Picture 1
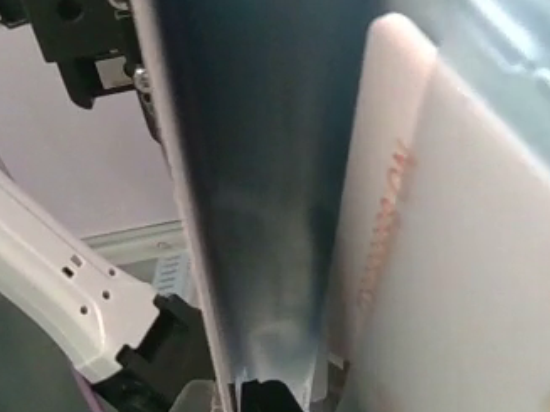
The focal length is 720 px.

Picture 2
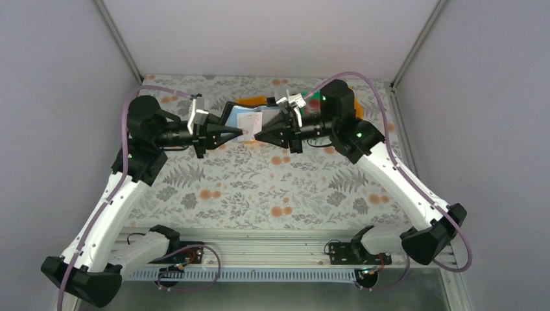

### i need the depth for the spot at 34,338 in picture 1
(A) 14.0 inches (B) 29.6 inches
B

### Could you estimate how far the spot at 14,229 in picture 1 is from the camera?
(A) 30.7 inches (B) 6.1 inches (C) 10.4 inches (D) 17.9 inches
D

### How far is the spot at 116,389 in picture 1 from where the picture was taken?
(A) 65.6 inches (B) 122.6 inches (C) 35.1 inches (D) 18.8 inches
D

